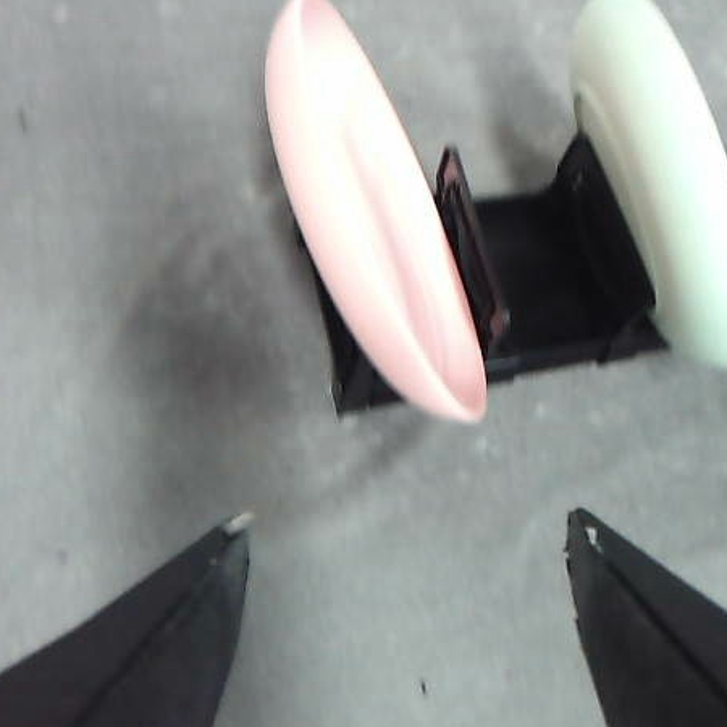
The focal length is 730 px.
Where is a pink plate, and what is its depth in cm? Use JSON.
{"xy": [367, 273], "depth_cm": 25.8}
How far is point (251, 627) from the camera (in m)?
0.346
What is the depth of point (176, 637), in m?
0.092
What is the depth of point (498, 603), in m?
0.374
